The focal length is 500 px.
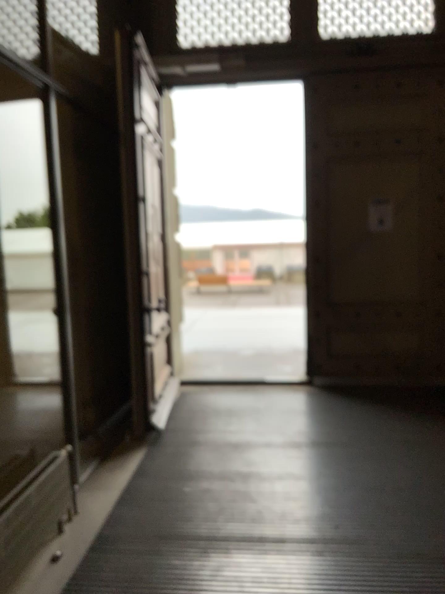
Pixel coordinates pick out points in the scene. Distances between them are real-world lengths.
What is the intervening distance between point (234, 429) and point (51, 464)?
1.69 m

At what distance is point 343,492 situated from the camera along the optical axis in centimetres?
283

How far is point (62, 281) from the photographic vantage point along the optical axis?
2.91m

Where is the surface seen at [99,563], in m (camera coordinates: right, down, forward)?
(-0.56, 1.22, 2.30)

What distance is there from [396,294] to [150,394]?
97.0 inches

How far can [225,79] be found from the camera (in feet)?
14.9

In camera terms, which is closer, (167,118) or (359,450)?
(359,450)

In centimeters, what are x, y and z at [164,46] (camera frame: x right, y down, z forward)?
(-50, -212, 429)

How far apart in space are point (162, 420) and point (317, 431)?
123 centimetres

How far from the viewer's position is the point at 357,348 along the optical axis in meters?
4.80

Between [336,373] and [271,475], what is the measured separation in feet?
6.50

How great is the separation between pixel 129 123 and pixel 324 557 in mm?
2821

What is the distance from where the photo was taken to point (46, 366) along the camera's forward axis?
144 inches

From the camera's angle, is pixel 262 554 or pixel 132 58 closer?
pixel 262 554

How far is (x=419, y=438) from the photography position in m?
3.53

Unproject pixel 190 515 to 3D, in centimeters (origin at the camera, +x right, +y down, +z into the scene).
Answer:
(-18, 115, 265)

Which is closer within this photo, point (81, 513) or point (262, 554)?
point (262, 554)

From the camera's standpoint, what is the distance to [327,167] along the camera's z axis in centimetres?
471

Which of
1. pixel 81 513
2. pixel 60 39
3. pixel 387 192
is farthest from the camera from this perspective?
pixel 387 192

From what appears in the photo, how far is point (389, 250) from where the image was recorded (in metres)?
4.72

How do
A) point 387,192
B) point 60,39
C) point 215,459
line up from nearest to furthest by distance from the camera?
point 215,459 < point 60,39 < point 387,192

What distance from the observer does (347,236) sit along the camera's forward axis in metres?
4.73

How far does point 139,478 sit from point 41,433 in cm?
99
